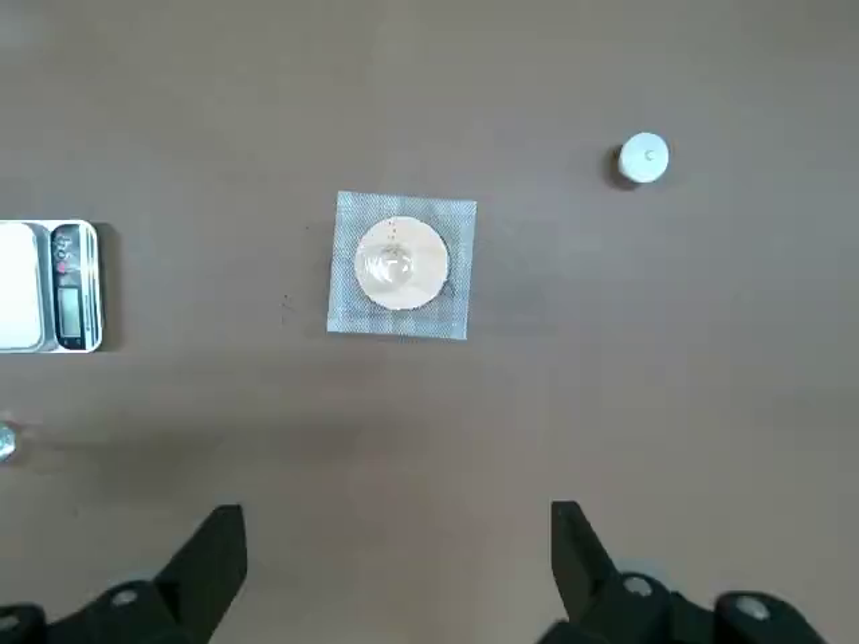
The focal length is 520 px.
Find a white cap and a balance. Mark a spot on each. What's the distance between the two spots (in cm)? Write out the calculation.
White cap: pixel (642, 161), depth ~ 54.7 cm
Balance: pixel (48, 258), depth ~ 56.9 cm
Gap in the image plane ~ 65.3 cm
Depth gap = 56.9 - 54.7 = 2.2 cm
Distance = sqrt(gap in the image plane**2 + depth gap**2) = sqrt(65.3**2 + 2.2**2) = 65.3 cm
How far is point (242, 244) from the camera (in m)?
0.591
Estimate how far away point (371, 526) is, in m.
0.615
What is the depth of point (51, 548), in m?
0.617
